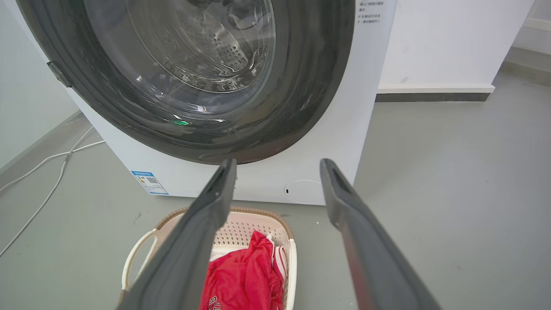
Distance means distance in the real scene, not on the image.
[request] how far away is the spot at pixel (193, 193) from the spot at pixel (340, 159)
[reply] roughly 41.2 cm
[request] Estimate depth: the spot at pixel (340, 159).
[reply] 42.8 cm from the camera.
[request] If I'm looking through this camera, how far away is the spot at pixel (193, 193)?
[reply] Looks like 60.1 cm.
